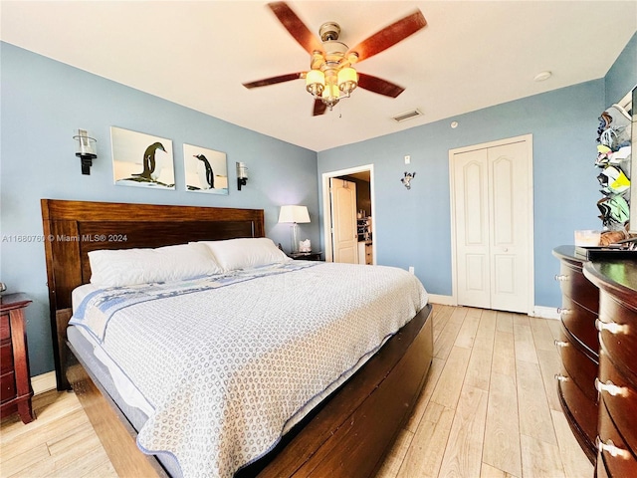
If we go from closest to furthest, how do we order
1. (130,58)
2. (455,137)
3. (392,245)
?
(130,58) < (455,137) < (392,245)

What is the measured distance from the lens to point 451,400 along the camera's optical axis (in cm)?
168

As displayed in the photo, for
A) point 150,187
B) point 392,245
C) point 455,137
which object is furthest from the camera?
point 392,245

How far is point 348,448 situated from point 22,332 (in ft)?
6.88

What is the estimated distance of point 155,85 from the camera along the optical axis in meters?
2.43

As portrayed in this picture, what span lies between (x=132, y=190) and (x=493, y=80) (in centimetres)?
367

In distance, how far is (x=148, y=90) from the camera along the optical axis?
2512 mm

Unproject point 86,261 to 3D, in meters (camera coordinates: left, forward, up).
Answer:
(1.92, 2.13, -0.19)

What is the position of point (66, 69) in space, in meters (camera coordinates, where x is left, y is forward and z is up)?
(2.06, 2.10, 1.38)

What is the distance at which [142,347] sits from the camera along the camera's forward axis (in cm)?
98

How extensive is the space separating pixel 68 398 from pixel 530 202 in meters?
4.71

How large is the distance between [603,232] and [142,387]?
2546 mm

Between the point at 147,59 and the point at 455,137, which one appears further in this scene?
the point at 455,137

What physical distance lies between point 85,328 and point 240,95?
2.38 meters

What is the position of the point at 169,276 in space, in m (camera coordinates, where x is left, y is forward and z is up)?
(1.18, 2.05, -0.30)

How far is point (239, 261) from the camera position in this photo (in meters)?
2.55

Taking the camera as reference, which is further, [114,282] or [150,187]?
[150,187]

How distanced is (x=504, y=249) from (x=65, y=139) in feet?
15.0

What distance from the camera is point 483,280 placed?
131 inches

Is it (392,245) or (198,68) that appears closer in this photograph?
(198,68)

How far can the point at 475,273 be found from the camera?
338 cm

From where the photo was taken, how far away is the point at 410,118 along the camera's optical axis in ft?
11.1

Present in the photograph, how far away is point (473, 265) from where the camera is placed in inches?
134
